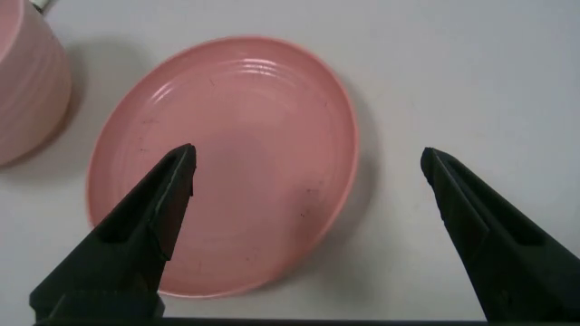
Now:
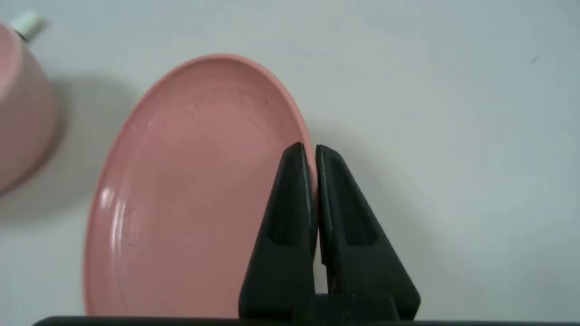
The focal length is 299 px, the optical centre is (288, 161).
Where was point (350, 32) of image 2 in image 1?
out of view
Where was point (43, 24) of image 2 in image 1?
out of view
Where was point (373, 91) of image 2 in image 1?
[394, 27]
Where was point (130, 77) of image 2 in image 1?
[140, 37]
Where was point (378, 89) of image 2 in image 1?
[399, 24]
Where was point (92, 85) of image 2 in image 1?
[105, 49]
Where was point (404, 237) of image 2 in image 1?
hidden
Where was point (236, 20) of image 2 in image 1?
out of view
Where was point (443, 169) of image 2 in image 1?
[474, 104]
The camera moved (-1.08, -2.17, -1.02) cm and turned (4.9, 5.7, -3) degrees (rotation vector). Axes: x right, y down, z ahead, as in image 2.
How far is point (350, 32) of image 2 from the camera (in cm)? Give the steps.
Match in image 1: out of view, so can't triangulate
Estimated depth ≈ 32.4 cm
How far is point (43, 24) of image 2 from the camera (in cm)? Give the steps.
Match in image 1: out of view, so can't triangulate
Estimated depth ≈ 35.9 cm
